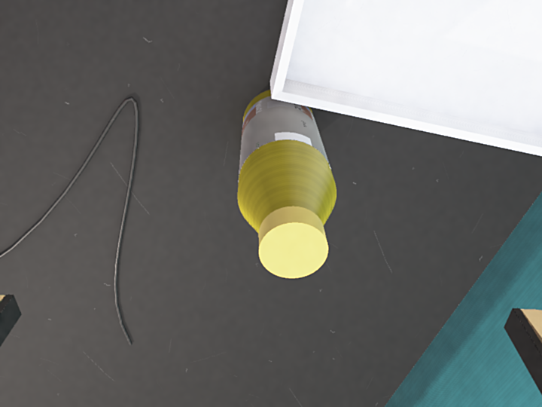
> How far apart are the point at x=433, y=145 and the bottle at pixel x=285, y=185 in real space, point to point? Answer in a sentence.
The real-world distance between the point at x=433, y=145 and the bottle at pixel x=285, y=185 is approximately 17.8 centimetres.
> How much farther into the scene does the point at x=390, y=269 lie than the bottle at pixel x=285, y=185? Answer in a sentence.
The distance from the camera to the point at x=390, y=269 exceeds that to the bottle at pixel x=285, y=185 by 19.2 centimetres.
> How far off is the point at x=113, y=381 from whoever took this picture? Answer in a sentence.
Measured from the camera, the point at x=113, y=381 is 46.3 centimetres away.
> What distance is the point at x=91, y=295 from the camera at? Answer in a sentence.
The camera is separated from the point at x=91, y=295 by 39.9 centimetres.
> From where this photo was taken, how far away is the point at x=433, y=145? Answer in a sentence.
The point at x=433, y=145 appears at a camera distance of 33.0 centimetres.
